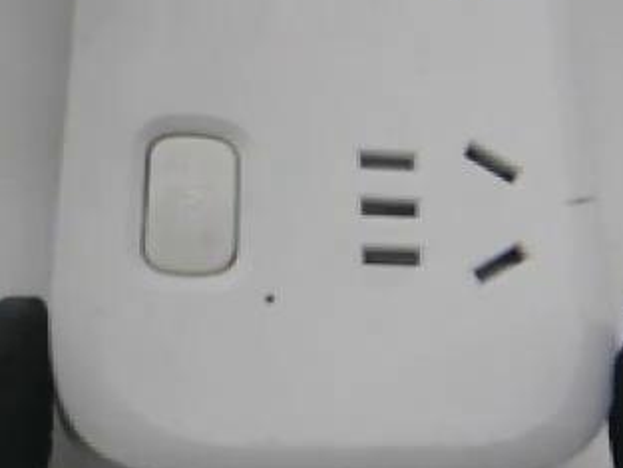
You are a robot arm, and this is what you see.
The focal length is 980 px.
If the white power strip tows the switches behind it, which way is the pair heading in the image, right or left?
right

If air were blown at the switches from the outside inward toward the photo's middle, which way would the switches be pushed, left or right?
right

